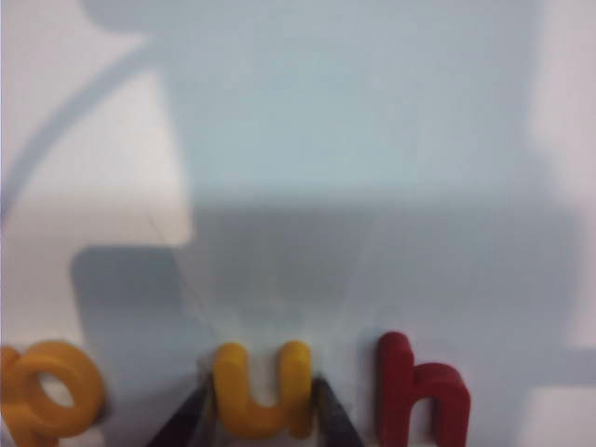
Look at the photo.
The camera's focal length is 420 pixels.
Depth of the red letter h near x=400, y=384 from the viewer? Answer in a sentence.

In this image, the depth of the red letter h near x=400, y=384 is roughly 0.095 m.

